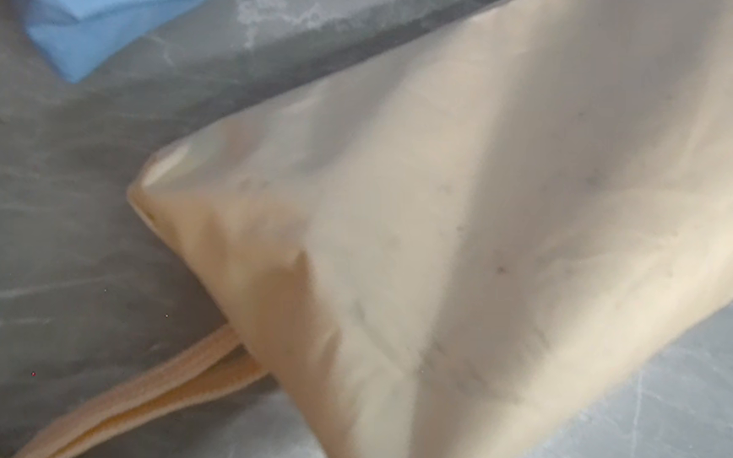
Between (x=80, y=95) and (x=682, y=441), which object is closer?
(x=80, y=95)

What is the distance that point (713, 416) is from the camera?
158 millimetres

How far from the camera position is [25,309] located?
0.381ft

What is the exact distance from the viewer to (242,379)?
118 millimetres

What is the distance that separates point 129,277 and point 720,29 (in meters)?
0.126

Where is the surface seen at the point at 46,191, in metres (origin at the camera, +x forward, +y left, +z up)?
(0.115, 0.064, 0.007)

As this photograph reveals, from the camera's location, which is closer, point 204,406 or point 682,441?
point 204,406

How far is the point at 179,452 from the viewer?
0.410 ft

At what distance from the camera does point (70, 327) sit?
0.118m

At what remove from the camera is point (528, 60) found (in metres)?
0.111

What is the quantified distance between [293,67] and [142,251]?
4.8cm

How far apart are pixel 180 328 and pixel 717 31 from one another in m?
0.121

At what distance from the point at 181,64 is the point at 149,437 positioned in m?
0.073

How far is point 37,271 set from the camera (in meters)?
0.116

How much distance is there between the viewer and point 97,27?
0.094 meters

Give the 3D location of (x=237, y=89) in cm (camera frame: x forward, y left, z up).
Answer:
(12.1, 2.8, 2.9)
